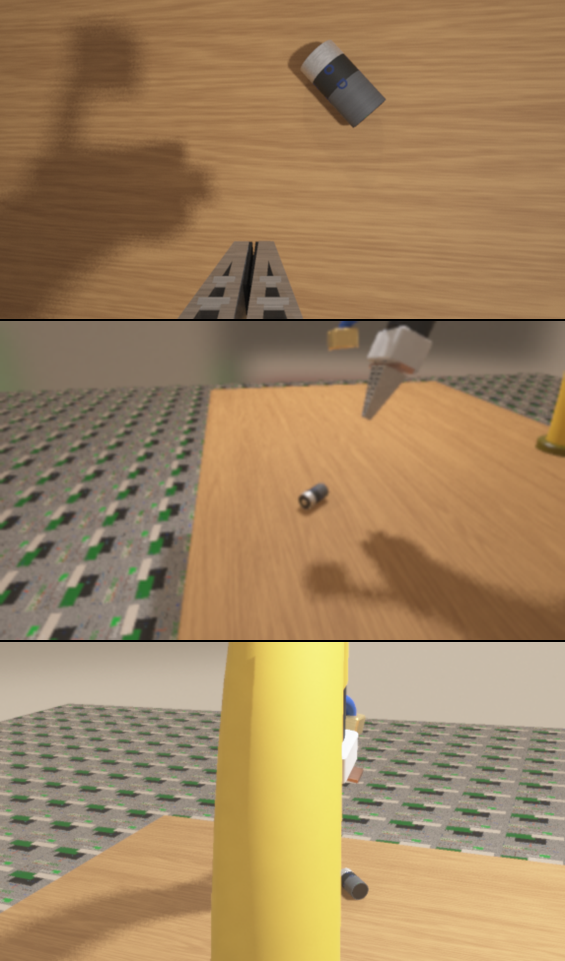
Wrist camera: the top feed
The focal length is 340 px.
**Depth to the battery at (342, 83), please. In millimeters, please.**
200 millimeters

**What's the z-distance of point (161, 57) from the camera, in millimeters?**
248 millimeters

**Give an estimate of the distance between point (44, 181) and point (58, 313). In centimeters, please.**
11 centimeters

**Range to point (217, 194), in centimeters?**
25 centimeters

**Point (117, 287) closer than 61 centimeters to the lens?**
yes

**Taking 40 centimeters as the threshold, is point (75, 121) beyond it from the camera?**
no

